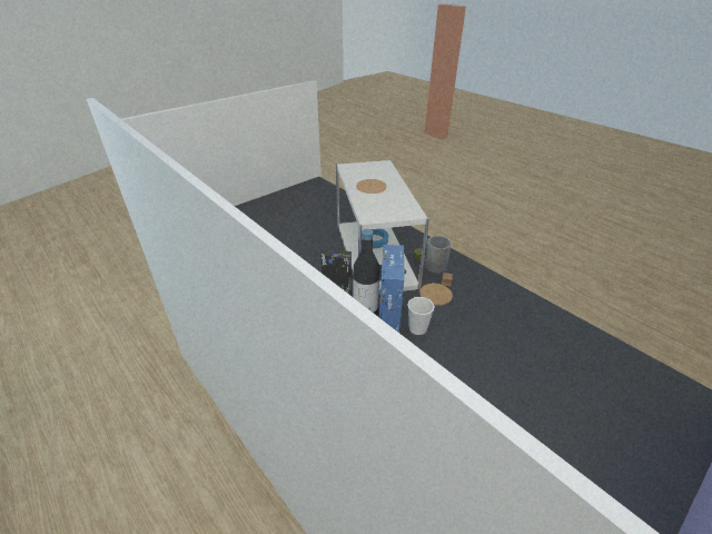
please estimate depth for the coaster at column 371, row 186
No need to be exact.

Measured from the camera, the coaster at column 371, row 186 is 1.4 meters away.

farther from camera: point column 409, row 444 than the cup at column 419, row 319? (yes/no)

no

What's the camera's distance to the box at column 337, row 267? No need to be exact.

The estimated depth of the box at column 337, row 267 from the camera is 1.2 meters.

